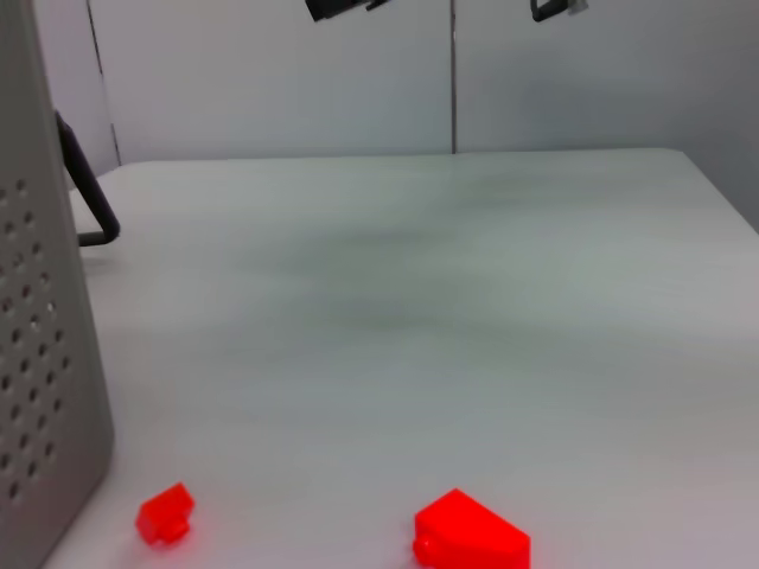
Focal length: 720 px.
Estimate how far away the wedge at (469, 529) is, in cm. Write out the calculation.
Actual span ≈ 3.2 cm
Edge pixels: (415, 529), (520, 529)
Span in the image = 520 - 415 = 105 px
Distance = focal length * actual span / span in the image = 720 * 3.2 / 105 = 21.9 cm
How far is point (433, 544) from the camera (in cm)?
22.4
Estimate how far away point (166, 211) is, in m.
0.629
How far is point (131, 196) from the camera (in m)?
0.686
